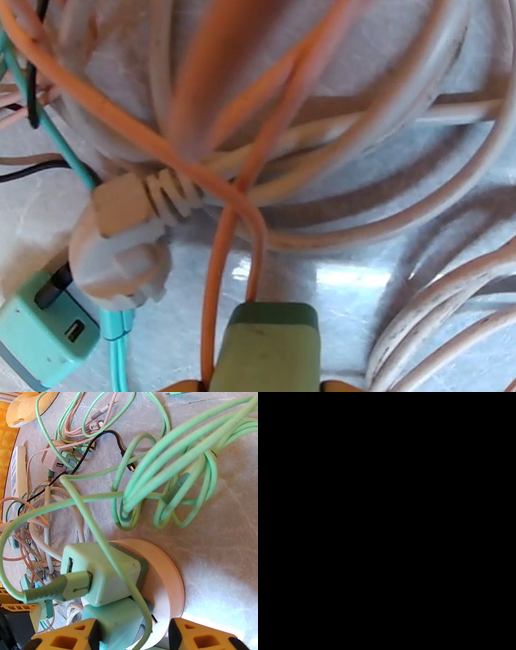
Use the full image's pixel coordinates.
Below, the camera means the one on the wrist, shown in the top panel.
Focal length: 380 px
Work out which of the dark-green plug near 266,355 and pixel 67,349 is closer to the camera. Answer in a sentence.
Looking at the dark-green plug near 266,355 and pixel 67,349, the camera sits closer to the dark-green plug near 266,355.
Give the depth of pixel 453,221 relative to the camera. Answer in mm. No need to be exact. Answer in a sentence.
Seen from the camera, pixel 453,221 lies at a depth of 117 mm.
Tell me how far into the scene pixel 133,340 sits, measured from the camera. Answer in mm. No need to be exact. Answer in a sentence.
Relative to the camera, pixel 133,340 sits at a depth of 148 mm.
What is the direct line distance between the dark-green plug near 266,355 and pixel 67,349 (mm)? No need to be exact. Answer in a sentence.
The distance of the dark-green plug near 266,355 from pixel 67,349 is about 90 mm.
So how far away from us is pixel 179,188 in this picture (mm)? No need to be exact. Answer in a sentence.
From the lens, pixel 179,188 is about 99 mm away.
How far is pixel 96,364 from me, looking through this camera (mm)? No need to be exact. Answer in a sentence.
The range from the camera to pixel 96,364 is 156 mm.
